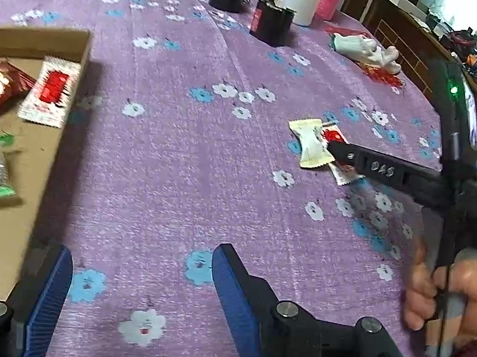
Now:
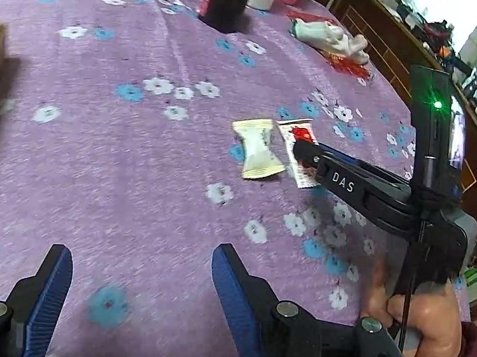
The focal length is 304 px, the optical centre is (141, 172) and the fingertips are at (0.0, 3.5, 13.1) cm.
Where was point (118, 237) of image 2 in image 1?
[204, 210]
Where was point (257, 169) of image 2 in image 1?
[312, 160]
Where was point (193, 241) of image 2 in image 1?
[265, 215]
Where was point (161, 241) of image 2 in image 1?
[239, 214]
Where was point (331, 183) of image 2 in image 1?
[372, 172]
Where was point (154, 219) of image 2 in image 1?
[232, 197]
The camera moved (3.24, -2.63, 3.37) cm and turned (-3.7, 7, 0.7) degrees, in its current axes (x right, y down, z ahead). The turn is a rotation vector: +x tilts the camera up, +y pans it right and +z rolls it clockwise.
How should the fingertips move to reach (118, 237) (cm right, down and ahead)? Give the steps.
Match in image 1: (204, 210)
Lens distortion: small
Corrected for the turn = (204, 210) rotated by (3.7, -7, -0.7) degrees = (166, 189)
Disparity in x = 166 − 118 = 48 px
Pixels from centre = 166 − 141 = 25 px
Depth = (focal length × move right − pixels from centre × move ahead) / disparity = (304 × 3.24 − 25 × 3.37) / 48 = (984.96 − 84.25) / 48 = 900.71 / 48 = 18.8 cm
Right of the camera = (x − centre x) × depth / focal length = (118 − 141) × 18.8 / 304 = -1.4 cm
Down from the camera = (y − centre y) × depth / focal length = (237 − 172) × 18.8 / 304 = 4.0 cm
Offset = (right, down, depth) − fingertips = (-1.4, 4.0, 18.8) − (0.0, 3.5, 13.1) = (-1.4, 0.5, 5.7) cm
Between the fingers? no
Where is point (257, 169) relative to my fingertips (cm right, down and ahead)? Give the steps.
Match in image 1: (312, 160)
Lens distortion: significant, but it mostly cancels in the depth
Corrected for the turn = (312, 160) rotated by (3.7, -7, -0.7) degrees = (266, 140)
Disparity in y = 140 − 169 = -29 px
Pixels from centre = 140 − 172 = -32 px
Depth = (focal length × move down − pixels from centre × move ahead) / disparity = (304 × (-2.63) − (-32) × 3.37) / (-29) = (-799.52 − (-107.84)) / (-29) = -691.68 / (-29) = 23.9 cm
Right of the camera ≈ 9.6 cm
Down from the camera ≈ -0.2 cm
Offset = (right, down, depth) − fingertips = (9.6, -0.2, 23.9) − (0.0, 3.5, 13.1) = (9.6, -3.7, 10.8) cm
Between the fingers? no
